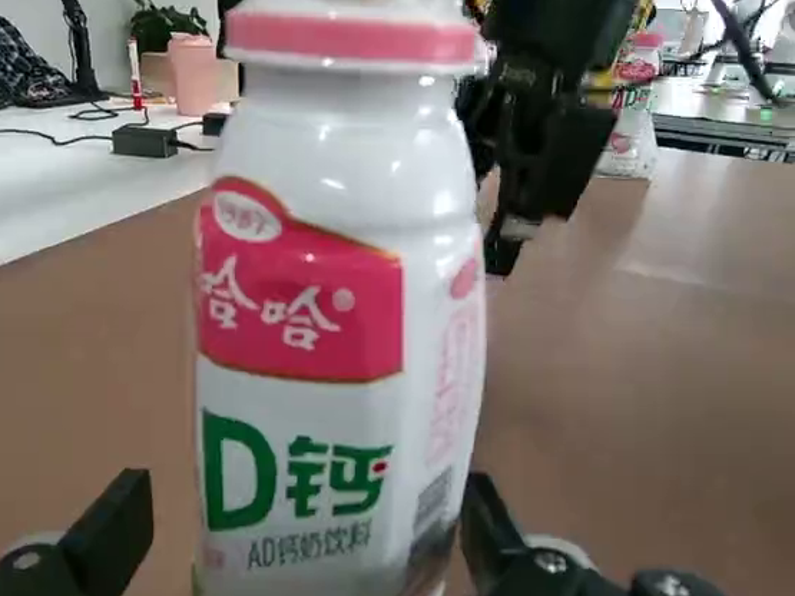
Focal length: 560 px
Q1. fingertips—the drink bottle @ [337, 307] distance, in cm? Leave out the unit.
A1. 8.9

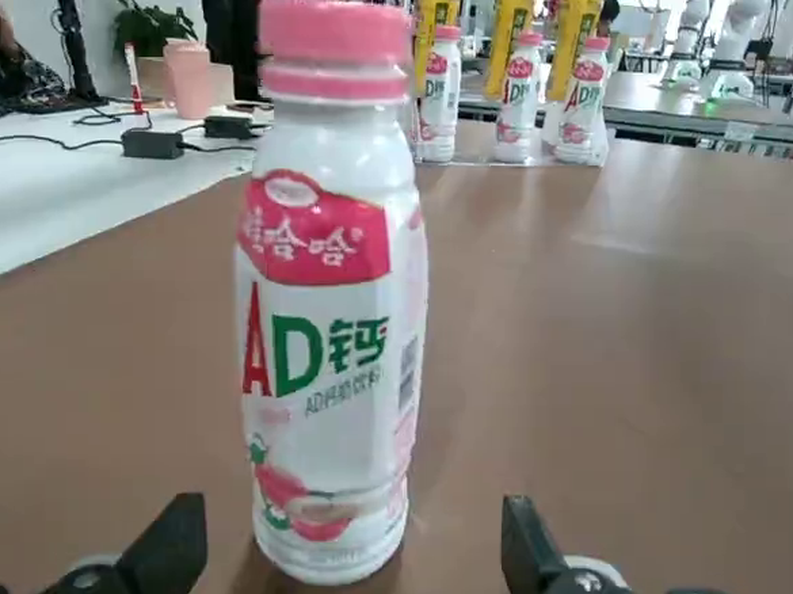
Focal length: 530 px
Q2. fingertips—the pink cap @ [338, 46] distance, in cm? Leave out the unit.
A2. 12.3

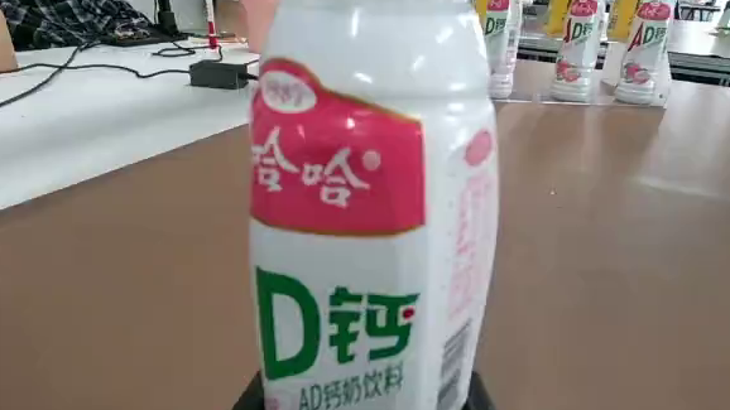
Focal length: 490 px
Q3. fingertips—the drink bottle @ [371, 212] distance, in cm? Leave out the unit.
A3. 9.4

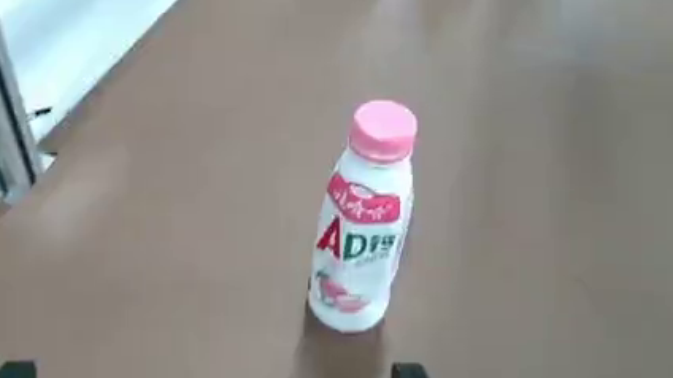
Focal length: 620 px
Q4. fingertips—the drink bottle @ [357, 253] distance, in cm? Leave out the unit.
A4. 28.3

